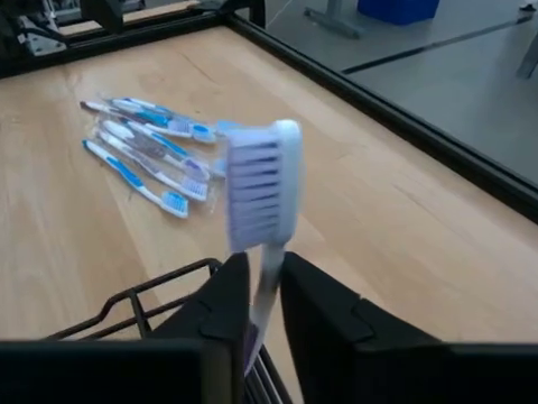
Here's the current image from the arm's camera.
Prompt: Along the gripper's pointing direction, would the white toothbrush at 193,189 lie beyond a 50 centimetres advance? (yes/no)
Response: No

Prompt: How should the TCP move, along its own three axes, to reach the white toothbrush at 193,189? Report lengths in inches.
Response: The hand-frame displacement from the fingertips to the white toothbrush at 193,189 is 1.7 inches to the left, 1.9 inches down and 8.7 inches forward.

